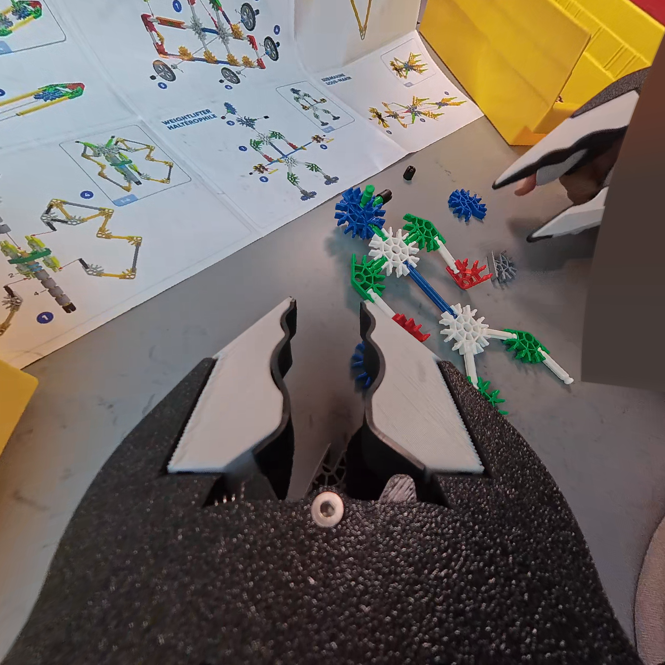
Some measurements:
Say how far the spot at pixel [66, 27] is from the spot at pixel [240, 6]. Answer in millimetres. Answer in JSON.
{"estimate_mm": 138}
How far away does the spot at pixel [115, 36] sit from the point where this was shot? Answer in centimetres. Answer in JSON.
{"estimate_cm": 22.0}
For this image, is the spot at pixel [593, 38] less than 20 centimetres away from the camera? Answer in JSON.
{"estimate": false}
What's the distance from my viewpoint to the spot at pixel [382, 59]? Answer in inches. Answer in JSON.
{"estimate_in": 13.7}
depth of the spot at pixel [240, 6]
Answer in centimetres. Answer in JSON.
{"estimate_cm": 24.9}
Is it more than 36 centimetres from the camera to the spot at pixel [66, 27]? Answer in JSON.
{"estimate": false}
